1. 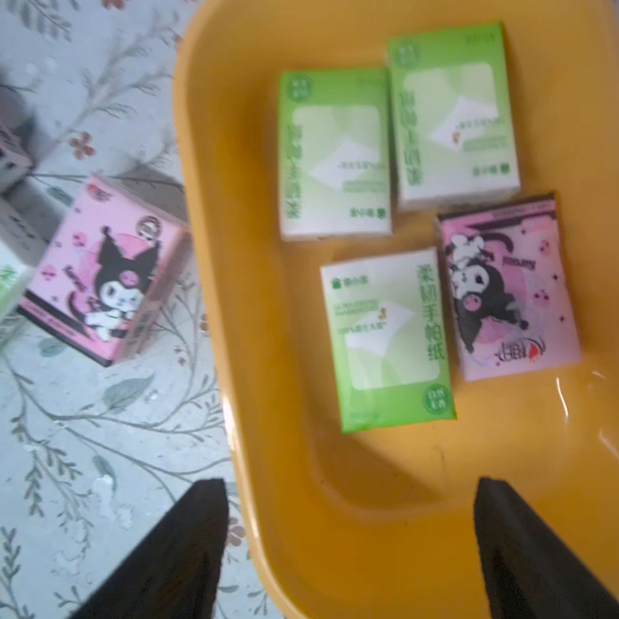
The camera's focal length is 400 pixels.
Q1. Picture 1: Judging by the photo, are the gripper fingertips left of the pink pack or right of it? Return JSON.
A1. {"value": "left"}

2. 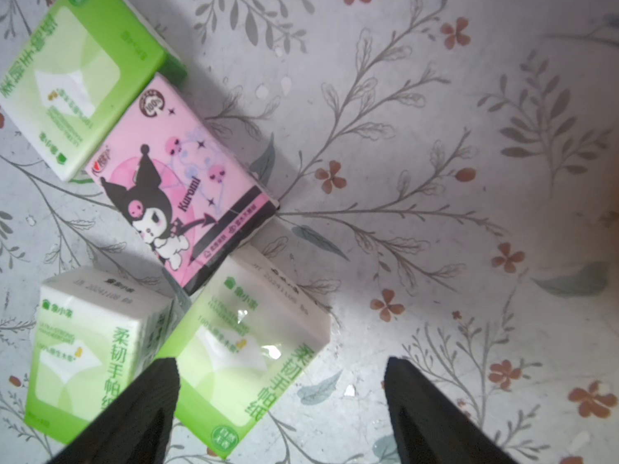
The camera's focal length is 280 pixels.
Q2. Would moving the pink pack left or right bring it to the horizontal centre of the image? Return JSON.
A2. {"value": "right"}

